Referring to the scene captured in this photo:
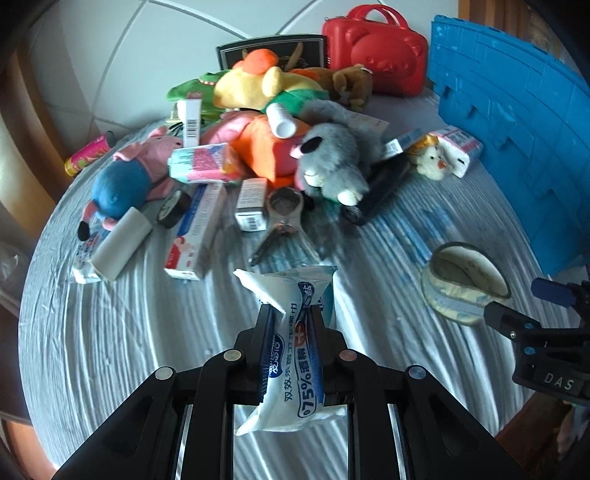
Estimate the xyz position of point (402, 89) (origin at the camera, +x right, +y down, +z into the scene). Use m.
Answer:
(0.318, -0.462, 0.467)

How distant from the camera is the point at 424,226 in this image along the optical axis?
24.9 centimetres

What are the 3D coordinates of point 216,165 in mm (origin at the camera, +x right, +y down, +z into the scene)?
(-86, -100, 240)

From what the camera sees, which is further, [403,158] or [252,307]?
[403,158]

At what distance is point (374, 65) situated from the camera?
0.401 meters

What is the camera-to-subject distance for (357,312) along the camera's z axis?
0.201 m

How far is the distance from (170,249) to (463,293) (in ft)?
0.999

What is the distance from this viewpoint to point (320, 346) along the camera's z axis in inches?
3.28

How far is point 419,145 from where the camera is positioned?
0.973 feet

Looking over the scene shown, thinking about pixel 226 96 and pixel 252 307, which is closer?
pixel 252 307

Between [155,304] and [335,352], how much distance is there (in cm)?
21.9

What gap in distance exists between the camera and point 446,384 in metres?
0.150

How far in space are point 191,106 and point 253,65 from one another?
97 millimetres

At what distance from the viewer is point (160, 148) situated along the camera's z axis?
0.278 meters

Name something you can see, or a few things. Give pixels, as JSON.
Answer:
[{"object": "red bear-shaped case", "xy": [376, 52]}]

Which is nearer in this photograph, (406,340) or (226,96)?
(406,340)

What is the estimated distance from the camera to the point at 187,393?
0.203 feet

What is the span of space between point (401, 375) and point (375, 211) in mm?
224
